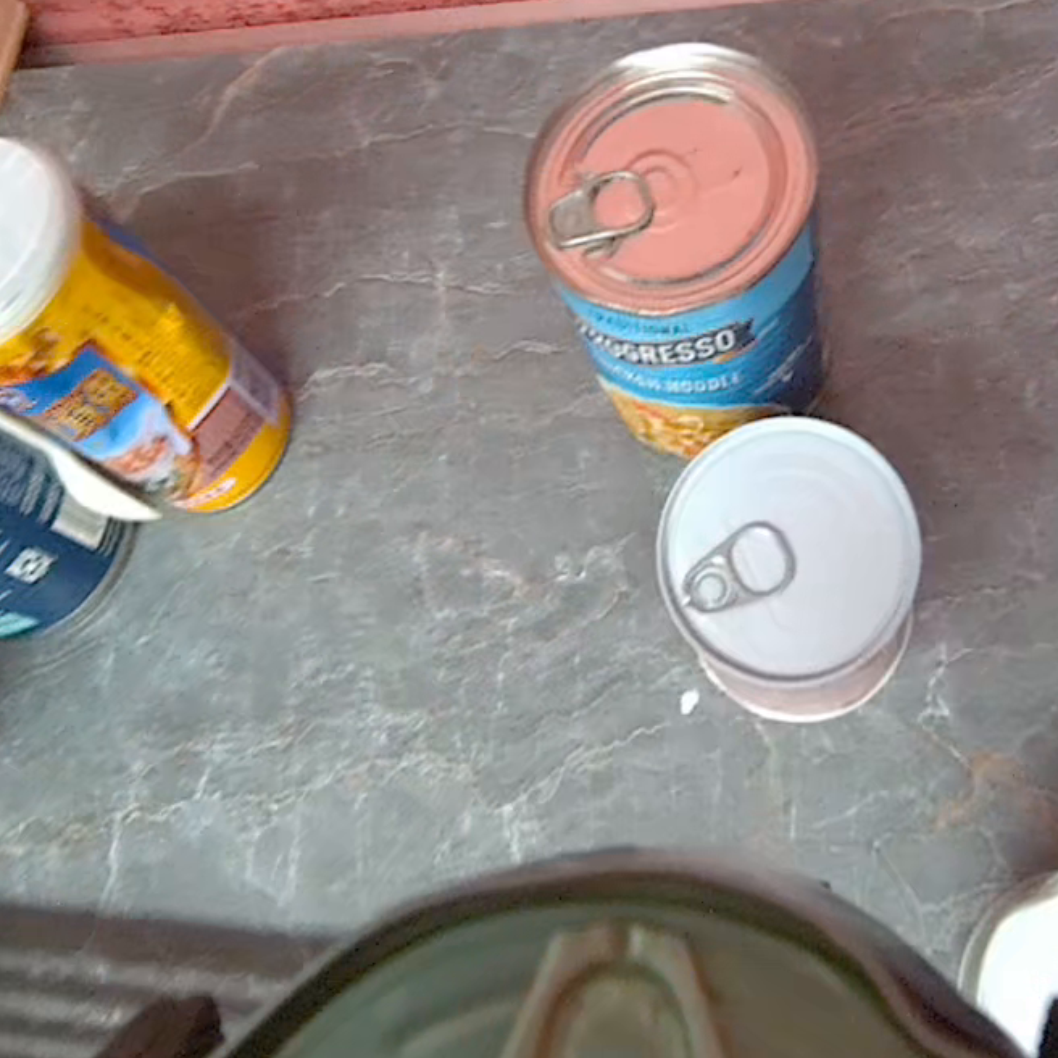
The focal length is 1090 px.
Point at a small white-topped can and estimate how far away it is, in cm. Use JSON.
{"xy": [784, 518], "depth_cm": 31.9}
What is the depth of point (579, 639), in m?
0.381
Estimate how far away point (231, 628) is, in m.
0.412
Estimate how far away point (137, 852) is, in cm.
38.7
